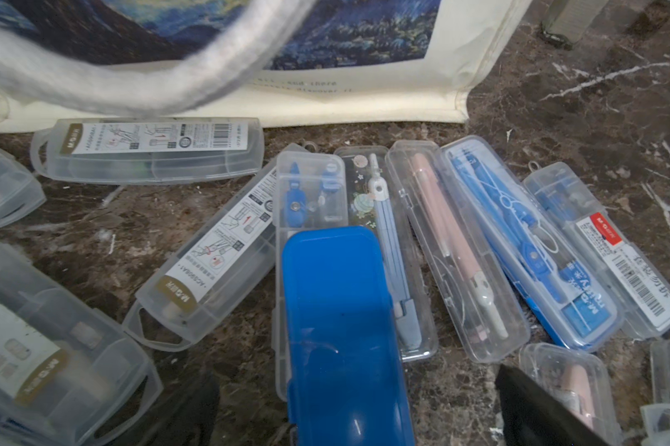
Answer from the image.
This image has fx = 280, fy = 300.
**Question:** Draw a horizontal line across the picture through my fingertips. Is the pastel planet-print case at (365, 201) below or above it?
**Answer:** Above

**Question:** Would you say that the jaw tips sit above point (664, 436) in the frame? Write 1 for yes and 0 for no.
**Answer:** 1

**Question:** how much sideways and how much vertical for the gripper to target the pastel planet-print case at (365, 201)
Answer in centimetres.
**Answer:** Right by 0.6cm / up by 1.7cm

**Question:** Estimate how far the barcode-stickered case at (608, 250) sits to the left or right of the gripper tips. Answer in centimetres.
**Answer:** Right by 17.6cm

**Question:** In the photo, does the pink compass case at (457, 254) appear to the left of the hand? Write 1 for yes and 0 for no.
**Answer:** 0

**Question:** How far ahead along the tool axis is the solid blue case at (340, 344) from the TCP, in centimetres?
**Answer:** 3.0cm

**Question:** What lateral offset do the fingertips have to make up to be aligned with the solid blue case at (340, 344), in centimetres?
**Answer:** Left by 0.7cm

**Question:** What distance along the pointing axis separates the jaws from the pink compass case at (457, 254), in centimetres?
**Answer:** 8.7cm

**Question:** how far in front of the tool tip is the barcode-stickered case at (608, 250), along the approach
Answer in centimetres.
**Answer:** 10.3cm

